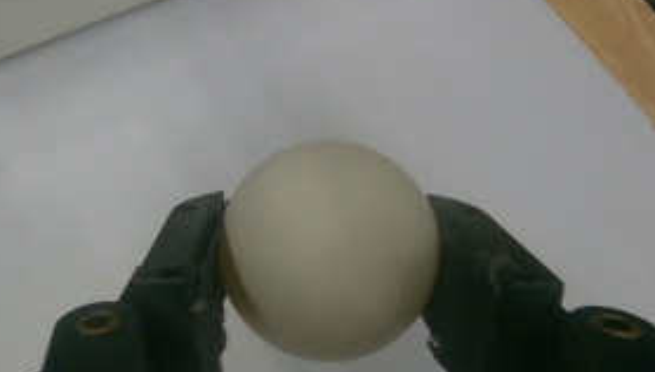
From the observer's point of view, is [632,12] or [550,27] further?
[632,12]

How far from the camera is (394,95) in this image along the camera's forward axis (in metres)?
0.316

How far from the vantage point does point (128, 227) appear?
24.9 centimetres

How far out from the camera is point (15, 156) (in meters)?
0.249

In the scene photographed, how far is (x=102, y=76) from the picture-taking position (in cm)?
27.5

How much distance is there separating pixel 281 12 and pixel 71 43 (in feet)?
0.407

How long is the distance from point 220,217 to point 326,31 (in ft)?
0.806

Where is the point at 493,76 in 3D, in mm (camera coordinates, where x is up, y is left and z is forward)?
(69, -103, 338)

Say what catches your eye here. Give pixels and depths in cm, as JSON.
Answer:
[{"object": "cream ball", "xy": [328, 248], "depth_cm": 8.2}]

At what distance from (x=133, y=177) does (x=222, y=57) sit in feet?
0.292

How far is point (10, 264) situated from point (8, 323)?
28 mm

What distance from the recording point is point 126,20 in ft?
0.951

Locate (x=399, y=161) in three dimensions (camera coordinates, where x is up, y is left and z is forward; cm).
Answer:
(1.4, -4.0, 30.1)

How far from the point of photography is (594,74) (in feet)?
1.171

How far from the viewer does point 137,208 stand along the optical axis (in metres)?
0.254

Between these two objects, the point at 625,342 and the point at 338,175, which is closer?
the point at 625,342

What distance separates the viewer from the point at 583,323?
7.1 centimetres

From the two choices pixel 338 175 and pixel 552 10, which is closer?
pixel 338 175
